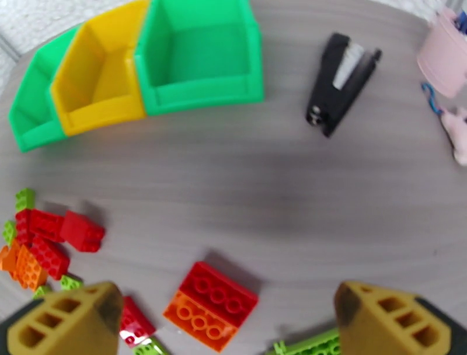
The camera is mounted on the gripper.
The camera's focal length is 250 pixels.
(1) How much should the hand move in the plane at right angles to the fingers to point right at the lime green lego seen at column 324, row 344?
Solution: 3.2 inches right and 4.8 inches down
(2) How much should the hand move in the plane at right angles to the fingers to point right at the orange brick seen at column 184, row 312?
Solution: 1.8 inches left and 4.2 inches down
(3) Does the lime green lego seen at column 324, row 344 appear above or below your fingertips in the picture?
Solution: below
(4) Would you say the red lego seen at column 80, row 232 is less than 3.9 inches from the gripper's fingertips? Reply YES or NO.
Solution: NO
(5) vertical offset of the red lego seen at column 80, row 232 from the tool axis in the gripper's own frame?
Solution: 2.4 inches down
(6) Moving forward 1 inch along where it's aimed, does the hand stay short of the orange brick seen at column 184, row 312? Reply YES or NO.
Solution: YES
